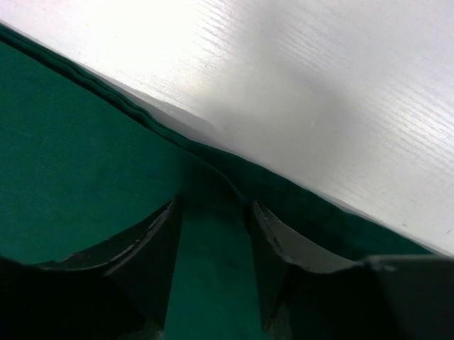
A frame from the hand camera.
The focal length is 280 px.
Counting only the direction the gripper points, the dark green drape is ahead of the jaw tips by 2.6 cm.
Relative to the jaws, the side-to-side position of the dark green drape is 7.6 cm to the left.
